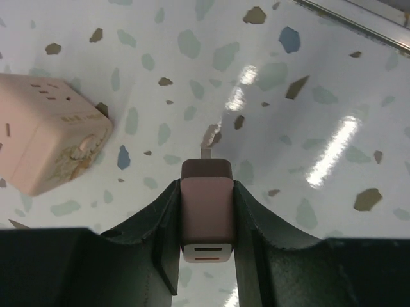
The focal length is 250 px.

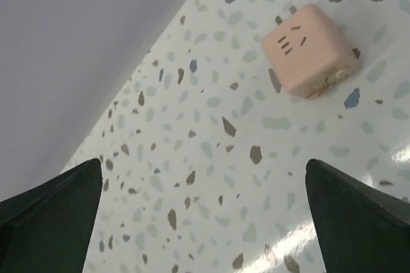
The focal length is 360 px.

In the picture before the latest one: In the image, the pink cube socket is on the left.
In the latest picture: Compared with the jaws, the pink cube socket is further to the right in the image.
